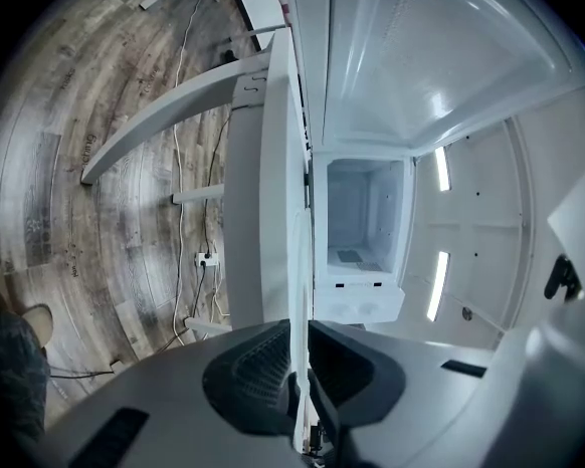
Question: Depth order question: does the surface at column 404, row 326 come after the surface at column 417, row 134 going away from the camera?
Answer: Yes

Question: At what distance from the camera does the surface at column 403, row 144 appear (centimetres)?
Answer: The camera is 22.2cm from the surface at column 403, row 144.

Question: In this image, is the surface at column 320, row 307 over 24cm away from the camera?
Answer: Yes

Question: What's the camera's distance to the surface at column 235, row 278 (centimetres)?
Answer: It's roughly 14.5cm from the lens.

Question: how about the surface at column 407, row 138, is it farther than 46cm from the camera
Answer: No

